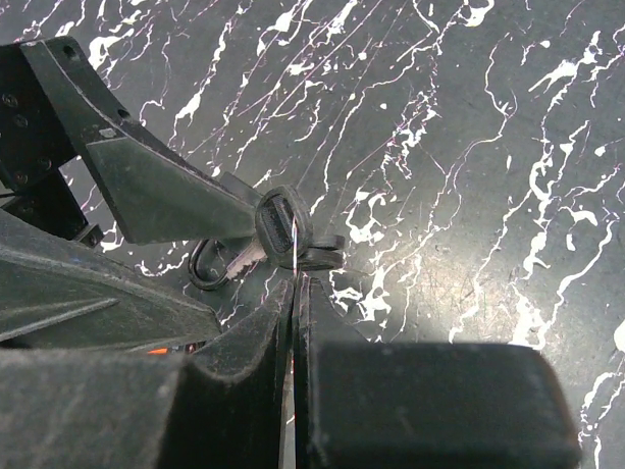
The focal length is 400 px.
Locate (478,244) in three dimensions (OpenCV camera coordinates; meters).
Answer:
(0.117, 0.007, 0.280)

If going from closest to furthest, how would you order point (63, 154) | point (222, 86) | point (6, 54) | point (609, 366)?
point (6, 54) → point (63, 154) → point (609, 366) → point (222, 86)

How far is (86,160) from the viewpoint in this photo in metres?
0.189

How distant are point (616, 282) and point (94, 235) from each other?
318 millimetres

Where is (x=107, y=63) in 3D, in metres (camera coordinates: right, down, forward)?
(-0.198, -0.165, 0.388)

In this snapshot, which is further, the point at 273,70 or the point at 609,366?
the point at 273,70

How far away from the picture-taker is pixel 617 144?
0.271 metres

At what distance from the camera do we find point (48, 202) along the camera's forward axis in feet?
0.602

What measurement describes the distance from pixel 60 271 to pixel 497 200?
0.265 m

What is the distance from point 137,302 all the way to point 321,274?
18.2 cm

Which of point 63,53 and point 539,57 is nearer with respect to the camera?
point 63,53

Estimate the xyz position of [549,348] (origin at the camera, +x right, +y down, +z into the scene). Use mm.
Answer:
(156, 75, 258)

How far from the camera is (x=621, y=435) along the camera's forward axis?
0.240 metres

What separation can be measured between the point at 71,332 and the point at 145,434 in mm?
132

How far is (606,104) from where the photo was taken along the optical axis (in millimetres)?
277

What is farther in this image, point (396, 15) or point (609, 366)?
point (396, 15)

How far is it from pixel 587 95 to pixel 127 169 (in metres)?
0.305

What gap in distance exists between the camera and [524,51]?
297 mm

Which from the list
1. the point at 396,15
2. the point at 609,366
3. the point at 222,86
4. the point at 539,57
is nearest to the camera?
the point at 609,366

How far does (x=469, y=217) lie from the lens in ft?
0.935

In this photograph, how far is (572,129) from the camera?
27.9 cm

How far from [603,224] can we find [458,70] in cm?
15.1

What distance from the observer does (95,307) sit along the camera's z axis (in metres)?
0.133
